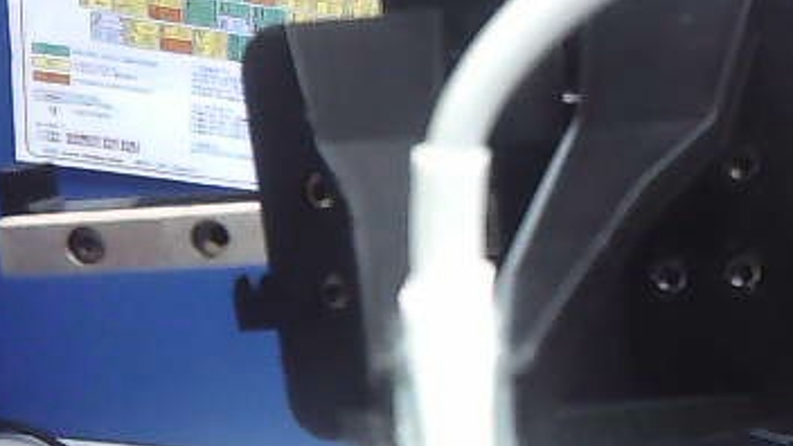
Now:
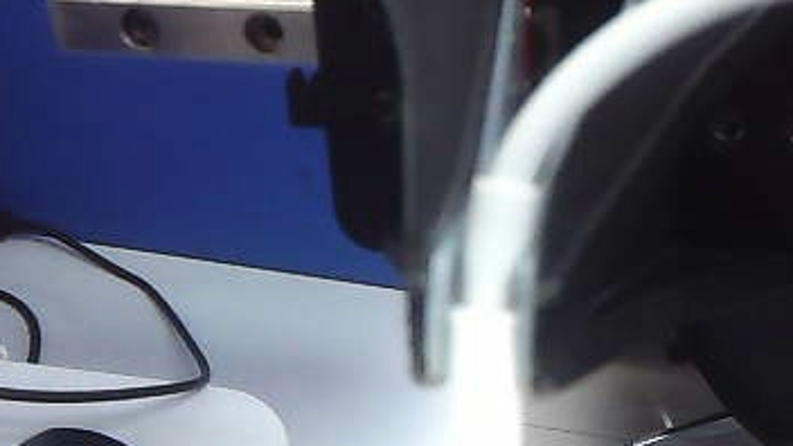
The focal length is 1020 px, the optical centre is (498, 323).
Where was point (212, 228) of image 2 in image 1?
[192, 419]
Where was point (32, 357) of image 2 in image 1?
out of view
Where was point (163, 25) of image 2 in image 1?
moved
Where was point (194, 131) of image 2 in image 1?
[175, 327]
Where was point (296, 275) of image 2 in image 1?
out of view
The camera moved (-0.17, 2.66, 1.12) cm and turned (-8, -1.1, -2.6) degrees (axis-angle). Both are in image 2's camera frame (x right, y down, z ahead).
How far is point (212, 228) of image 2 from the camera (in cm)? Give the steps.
In image 1: (192, 419)
Lens distortion: small
Without the rotation = (192, 419) rotated by (8, 1.1, 2.6) degrees = (213, 263)
Disparity in y = 263 − 228 = 35 px
Pixels from centre = 263 − 323 = -60 px
Depth = (focal length × move down − pixels from centre × move ahead) / disparity = (1020 × 2.66 − (-60) × 1.12) / 35 = (2713.2 − (-67.2)) / 35 = 2780.4 / 35 = 79.4 cm
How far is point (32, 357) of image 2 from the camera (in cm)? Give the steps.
In image 1: out of view, so can't triangulate
Depth ≈ 70.0 cm
